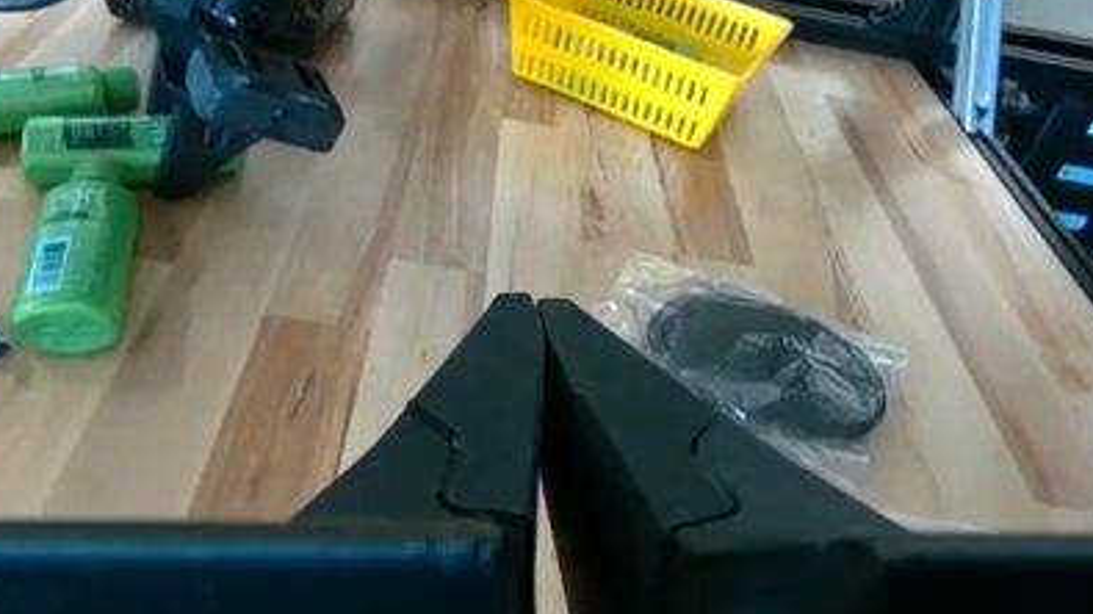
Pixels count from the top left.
<question>Check whether the width of the green bottle @ [67, 324] is under 0.05 meters. (Y/N)</question>
<answer>Y</answer>
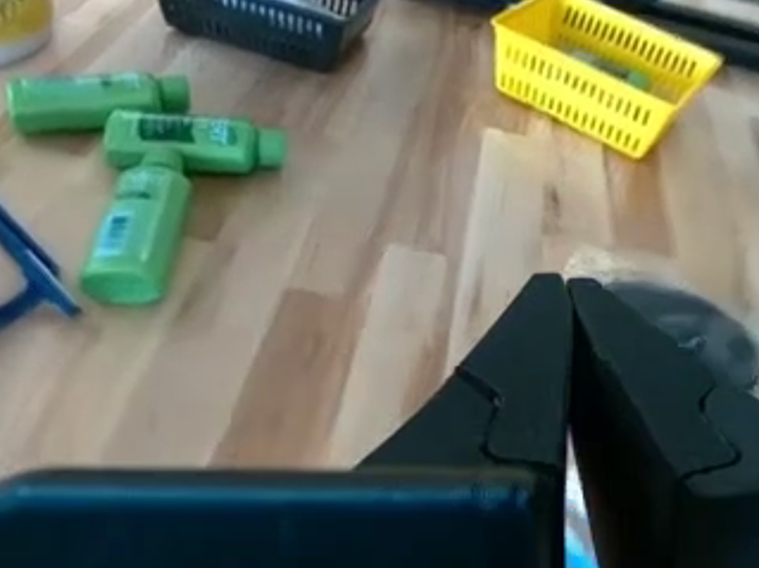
<question>Check whether the width of the green mini bottle @ [124, 276] is under 0.05 meters. (Y/N)</question>
<answer>Y</answer>
